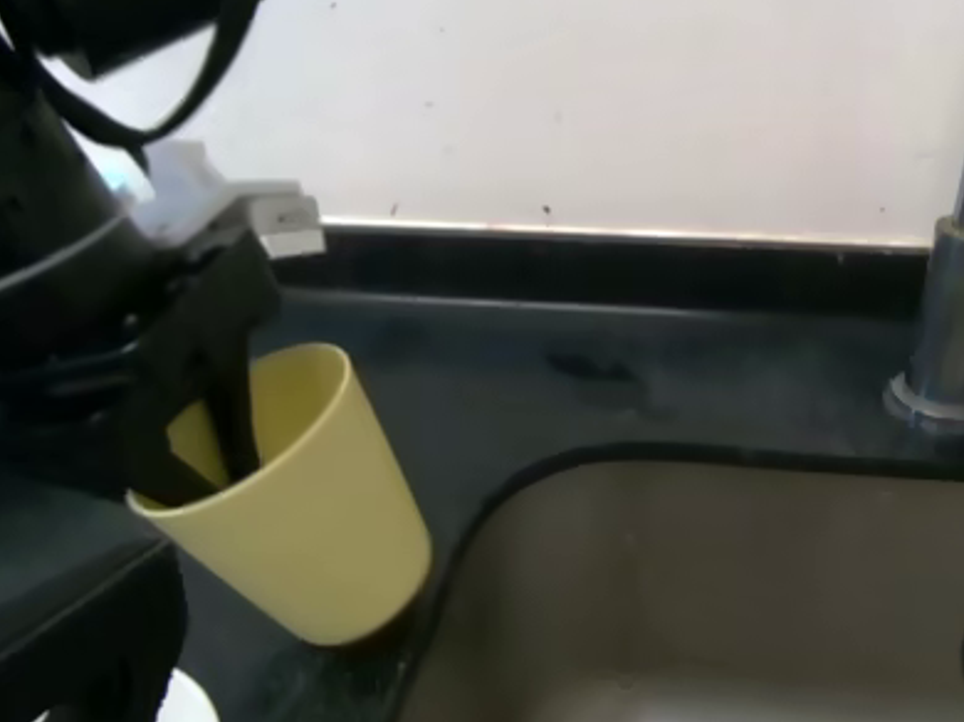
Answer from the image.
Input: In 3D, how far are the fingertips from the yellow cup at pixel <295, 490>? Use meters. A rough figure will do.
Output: 0.16 meters.
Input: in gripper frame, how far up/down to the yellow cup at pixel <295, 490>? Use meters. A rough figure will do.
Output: Down by 0.08 meters.
